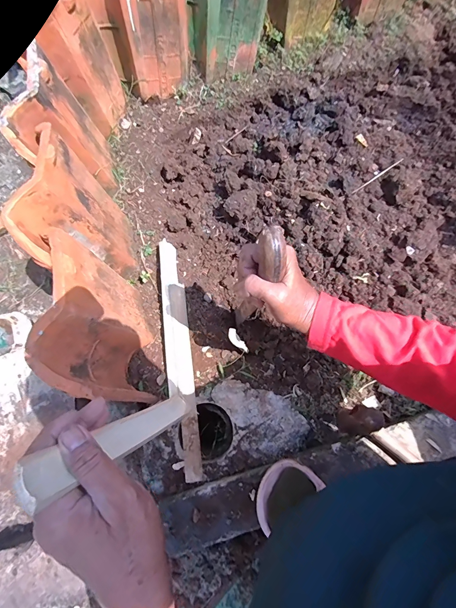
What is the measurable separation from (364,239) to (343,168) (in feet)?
0.581

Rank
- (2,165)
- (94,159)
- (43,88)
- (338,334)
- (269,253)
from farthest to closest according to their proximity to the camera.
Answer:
(2,165) > (94,159) > (43,88) > (338,334) > (269,253)

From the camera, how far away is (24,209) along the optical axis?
403mm

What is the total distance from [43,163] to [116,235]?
0.598 ft

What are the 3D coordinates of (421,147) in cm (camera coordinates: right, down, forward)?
(43.9, -35.7, 70.8)

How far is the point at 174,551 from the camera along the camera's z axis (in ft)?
1.486

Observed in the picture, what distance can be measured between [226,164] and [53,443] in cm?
63.6

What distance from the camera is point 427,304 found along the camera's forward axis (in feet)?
1.951

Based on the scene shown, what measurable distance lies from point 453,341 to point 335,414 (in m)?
0.276

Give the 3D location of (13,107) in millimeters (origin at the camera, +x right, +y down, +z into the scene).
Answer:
(-316, -288, 445)

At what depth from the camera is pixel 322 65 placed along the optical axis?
75.4 centimetres

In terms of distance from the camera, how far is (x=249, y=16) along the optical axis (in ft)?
2.239

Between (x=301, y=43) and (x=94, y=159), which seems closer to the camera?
(x=94, y=159)

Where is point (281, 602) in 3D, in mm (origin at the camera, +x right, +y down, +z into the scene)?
(41, 236, 249)

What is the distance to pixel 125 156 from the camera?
2.343 feet

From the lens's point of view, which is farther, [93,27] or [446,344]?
[93,27]

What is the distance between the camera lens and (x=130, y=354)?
53.7 cm

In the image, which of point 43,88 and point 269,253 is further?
point 43,88

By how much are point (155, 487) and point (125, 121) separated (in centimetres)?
77.9

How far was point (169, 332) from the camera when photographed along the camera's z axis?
57.2 centimetres

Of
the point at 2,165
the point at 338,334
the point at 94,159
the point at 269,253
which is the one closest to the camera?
the point at 269,253

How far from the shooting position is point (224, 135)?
0.721m

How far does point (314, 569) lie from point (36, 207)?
1.672 ft
